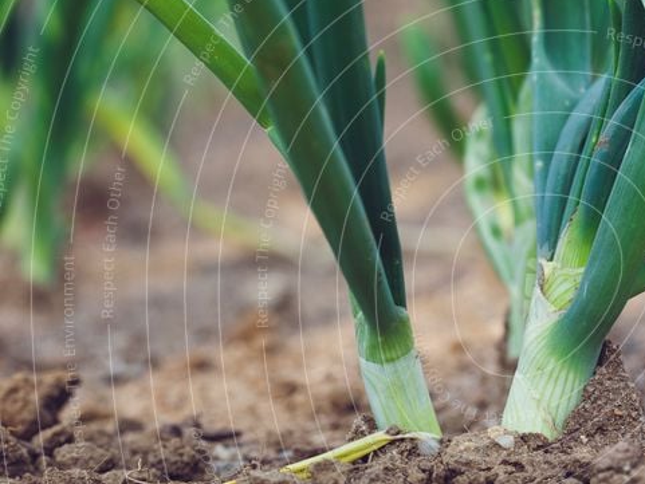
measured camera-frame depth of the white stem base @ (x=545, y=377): 431 millimeters
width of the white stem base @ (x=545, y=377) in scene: 19 millimeters
